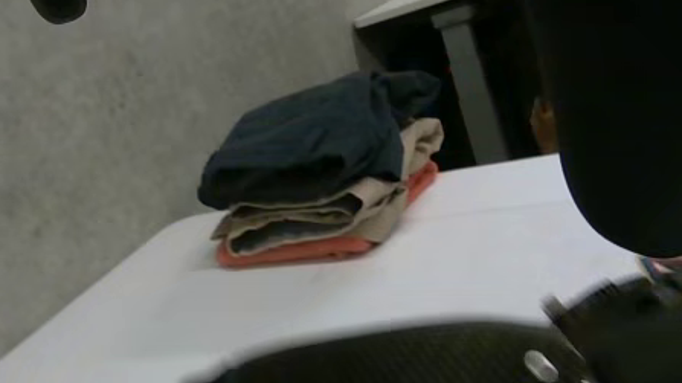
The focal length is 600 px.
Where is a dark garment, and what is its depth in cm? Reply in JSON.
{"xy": [304, 145], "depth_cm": 58.7}
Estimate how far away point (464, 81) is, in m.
1.69
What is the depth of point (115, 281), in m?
0.82
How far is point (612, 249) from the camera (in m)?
0.47
